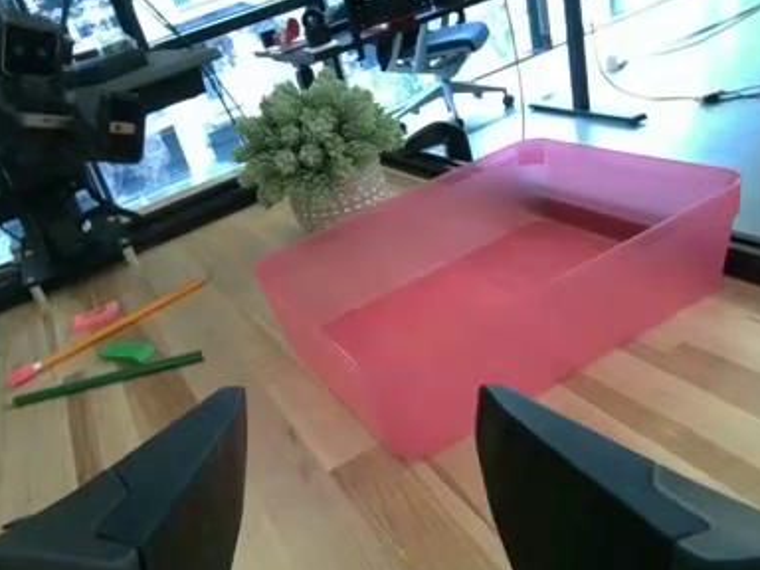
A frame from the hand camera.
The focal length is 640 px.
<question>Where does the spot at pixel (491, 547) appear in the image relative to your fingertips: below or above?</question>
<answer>below</answer>
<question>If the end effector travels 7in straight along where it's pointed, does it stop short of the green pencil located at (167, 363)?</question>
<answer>yes</answer>
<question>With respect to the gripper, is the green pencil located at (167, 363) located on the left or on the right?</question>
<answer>left</answer>
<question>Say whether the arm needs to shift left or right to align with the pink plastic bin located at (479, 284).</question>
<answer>right</answer>
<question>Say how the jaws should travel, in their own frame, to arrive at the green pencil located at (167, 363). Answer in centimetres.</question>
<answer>left 12.0cm / down 16.0cm / forward 34.9cm</answer>
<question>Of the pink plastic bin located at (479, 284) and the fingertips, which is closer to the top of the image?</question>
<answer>the pink plastic bin located at (479, 284)</answer>
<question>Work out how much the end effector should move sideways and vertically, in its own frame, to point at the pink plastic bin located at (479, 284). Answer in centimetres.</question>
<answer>right 11.4cm / down 9.6cm</answer>
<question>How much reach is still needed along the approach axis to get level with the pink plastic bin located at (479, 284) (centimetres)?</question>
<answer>35.0cm</answer>
